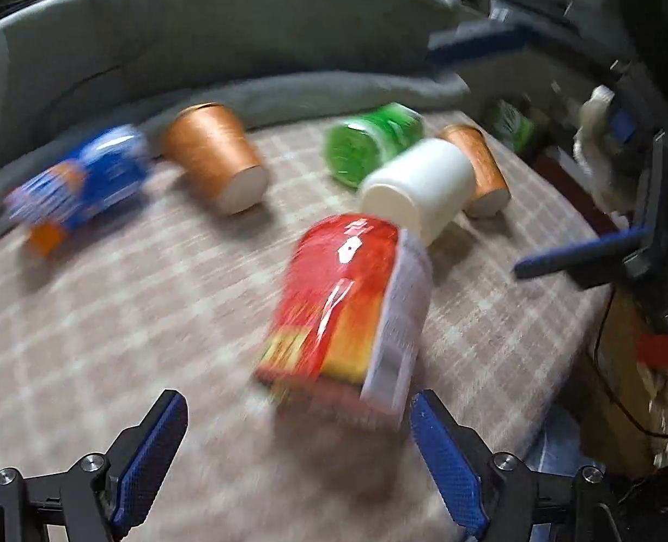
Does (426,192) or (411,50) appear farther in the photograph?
(411,50)

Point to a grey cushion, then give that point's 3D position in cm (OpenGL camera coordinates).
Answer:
(141, 46), at (-17.3, 22.4, -22.9)

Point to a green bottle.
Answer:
(370, 144)

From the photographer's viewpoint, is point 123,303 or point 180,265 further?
point 180,265

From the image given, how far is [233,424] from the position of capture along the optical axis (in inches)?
6.76

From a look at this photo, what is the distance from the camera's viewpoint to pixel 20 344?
15.8cm

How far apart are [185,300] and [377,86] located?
0.360m

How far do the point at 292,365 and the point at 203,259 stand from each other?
139 millimetres

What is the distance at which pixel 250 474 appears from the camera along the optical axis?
15.7cm

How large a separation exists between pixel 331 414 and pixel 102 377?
0.481 feet

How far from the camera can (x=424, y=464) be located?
179 millimetres

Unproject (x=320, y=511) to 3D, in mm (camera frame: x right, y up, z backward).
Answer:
(-4, -133, -152)

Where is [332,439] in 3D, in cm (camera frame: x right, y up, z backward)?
(0.1, -9.8, -17.9)

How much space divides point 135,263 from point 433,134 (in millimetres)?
401

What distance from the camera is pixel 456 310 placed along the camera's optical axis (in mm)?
254

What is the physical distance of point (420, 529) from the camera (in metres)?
0.154

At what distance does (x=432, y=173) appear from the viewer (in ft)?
0.792

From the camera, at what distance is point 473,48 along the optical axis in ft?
0.381

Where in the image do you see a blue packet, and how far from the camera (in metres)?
(82,188), 0.195 metres

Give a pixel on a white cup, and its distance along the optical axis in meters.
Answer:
(419,188), 0.229 meters

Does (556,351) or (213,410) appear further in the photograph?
(556,351)
